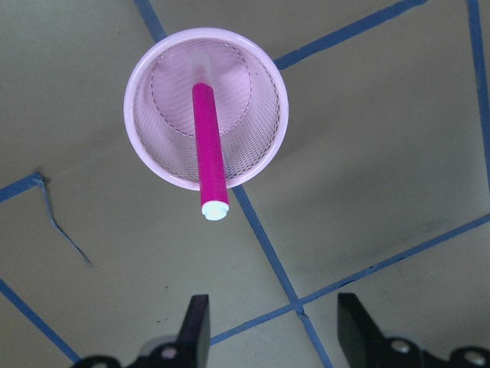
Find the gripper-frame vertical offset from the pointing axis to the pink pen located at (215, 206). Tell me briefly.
Shift 0.044 m up.
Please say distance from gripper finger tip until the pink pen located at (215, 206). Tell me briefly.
roughly 0.058 m
